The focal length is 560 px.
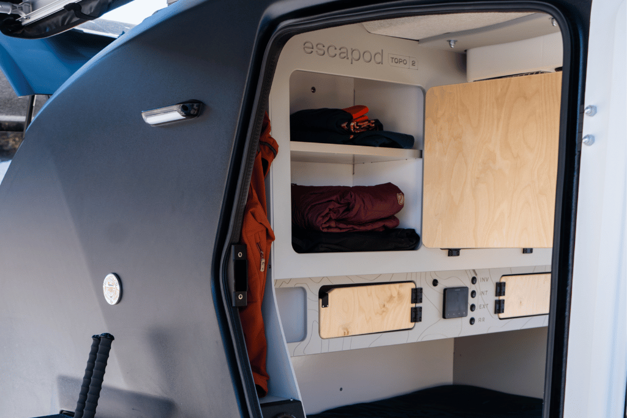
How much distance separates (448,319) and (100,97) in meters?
1.82

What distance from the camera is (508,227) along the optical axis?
2369 millimetres

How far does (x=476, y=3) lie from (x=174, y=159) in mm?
1001

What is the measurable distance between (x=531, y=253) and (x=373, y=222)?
2.84 feet

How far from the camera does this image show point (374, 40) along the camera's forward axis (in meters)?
2.40

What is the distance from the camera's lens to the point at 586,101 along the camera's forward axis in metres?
0.91

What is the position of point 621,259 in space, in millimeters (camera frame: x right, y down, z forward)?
(480, 78, 869)

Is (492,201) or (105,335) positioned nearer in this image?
(105,335)

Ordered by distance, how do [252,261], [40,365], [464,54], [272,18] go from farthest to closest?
[464,54], [40,365], [252,261], [272,18]

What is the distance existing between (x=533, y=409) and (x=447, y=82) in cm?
186

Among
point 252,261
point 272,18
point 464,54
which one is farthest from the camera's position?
point 464,54

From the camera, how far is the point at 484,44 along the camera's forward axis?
251cm

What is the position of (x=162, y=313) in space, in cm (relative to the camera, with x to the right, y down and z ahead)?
(-46, 32, 170)

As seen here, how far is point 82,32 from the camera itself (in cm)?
304

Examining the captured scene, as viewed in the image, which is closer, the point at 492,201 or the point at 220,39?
the point at 220,39

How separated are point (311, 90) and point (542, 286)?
1.62m

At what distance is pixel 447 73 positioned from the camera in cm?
262

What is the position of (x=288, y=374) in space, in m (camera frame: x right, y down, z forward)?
(-0.09, 0.56, 1.88)

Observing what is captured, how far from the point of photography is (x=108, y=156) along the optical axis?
6.24 feet

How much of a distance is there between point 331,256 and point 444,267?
1.97ft

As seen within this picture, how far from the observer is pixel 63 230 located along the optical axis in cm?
204

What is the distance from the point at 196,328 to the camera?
1604mm

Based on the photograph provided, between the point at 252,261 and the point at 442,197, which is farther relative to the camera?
the point at 442,197
